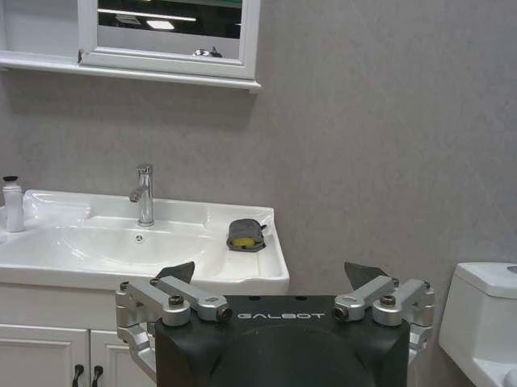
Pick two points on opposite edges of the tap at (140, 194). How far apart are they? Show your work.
Actual span ≈ 19.2 cm
Edge pixels: (140, 165), (142, 226)
Span in the image = √((142 - 140)² + (226 - 165)²) = 61 px
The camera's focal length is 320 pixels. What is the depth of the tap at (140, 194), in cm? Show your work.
Distance = focal length · actual span / span in the image = 320 · 19.2 / 61 = 100.7 cm
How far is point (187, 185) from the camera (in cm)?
104.6
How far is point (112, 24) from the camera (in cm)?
86.5
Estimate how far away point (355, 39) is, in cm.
97.1
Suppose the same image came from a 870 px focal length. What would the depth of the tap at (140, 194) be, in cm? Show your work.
Distance = focal length · actual span / span in the image = 870 · 19.2 / 61 = 273.8 cm
